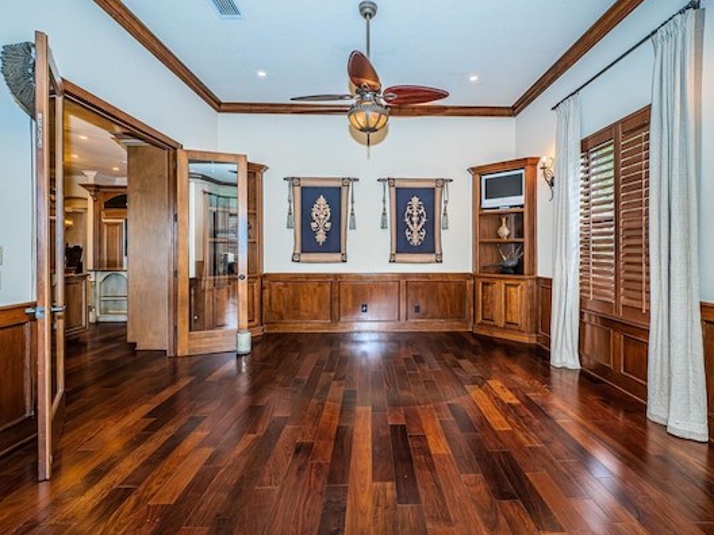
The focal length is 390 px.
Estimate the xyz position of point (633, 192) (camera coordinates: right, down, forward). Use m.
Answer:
(2.36, -0.64, 3.22)

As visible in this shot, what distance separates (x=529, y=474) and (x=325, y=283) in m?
4.27

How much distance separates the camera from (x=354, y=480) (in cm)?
214

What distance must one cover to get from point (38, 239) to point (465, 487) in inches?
105

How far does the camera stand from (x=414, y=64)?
454cm

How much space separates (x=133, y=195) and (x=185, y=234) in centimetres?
88

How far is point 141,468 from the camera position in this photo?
2344mm

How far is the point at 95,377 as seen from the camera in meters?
4.05

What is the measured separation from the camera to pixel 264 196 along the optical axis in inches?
241

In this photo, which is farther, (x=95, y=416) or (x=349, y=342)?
(x=349, y=342)

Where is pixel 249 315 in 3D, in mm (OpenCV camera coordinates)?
(-1558, 700, 5792)

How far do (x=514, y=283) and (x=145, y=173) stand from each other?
502 centimetres

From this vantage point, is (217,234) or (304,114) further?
(304,114)

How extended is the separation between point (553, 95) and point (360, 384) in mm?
4142

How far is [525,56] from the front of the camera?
4.32m

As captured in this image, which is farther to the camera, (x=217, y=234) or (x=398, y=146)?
(x=398, y=146)

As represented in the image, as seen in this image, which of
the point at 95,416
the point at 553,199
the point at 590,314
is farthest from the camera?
the point at 553,199

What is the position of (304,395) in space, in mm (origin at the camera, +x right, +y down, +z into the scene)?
(-453, 1126, 3467)

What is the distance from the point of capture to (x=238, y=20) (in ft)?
12.4

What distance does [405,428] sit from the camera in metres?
2.76

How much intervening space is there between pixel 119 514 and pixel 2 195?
2057 millimetres

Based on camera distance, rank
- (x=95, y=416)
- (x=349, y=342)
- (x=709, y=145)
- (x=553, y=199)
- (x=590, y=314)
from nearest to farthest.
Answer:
(x=709, y=145)
(x=95, y=416)
(x=590, y=314)
(x=553, y=199)
(x=349, y=342)

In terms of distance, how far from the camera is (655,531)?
1.68 m
